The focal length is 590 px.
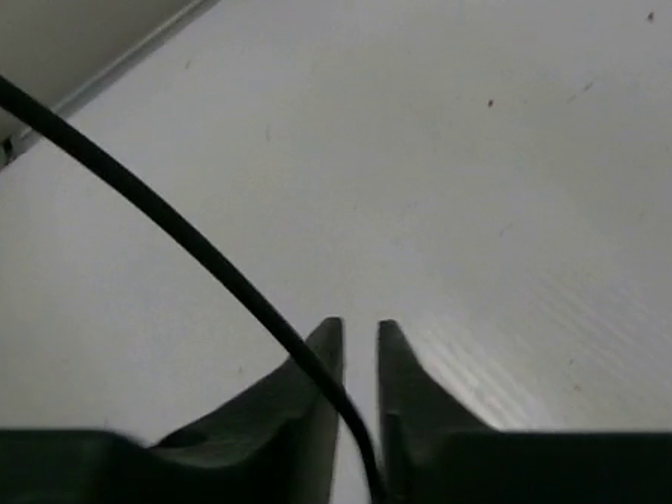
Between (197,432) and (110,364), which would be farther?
(110,364)

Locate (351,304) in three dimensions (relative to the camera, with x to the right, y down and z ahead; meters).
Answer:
(0.007, 0.024, 0.272)

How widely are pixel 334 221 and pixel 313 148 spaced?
5.9 cm

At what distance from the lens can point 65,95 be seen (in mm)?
544

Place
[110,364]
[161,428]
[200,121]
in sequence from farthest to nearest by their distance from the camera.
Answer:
[200,121], [110,364], [161,428]

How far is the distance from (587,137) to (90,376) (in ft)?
0.906

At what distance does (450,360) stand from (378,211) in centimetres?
9.0

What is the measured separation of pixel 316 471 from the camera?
0.108 m

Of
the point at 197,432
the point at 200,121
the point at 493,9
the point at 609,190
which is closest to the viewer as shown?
the point at 197,432

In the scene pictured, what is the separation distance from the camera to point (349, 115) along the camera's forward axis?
343 millimetres

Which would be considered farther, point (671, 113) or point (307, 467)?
point (671, 113)

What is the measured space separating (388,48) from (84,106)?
283mm

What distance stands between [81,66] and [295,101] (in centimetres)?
28.0

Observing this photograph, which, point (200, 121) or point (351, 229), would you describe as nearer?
point (351, 229)

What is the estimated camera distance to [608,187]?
24.8cm

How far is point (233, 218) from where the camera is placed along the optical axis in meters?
0.336

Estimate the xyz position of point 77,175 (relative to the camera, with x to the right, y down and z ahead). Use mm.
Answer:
(-180, -54, 426)

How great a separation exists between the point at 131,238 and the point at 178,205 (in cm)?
3.4

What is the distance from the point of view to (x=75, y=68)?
1.796 feet

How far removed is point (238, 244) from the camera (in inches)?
12.74

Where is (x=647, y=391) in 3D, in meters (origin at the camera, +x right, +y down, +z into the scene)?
(0.110, 0.050, 0.199)

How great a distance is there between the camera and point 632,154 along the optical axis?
0.252m

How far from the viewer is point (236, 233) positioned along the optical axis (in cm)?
32.9
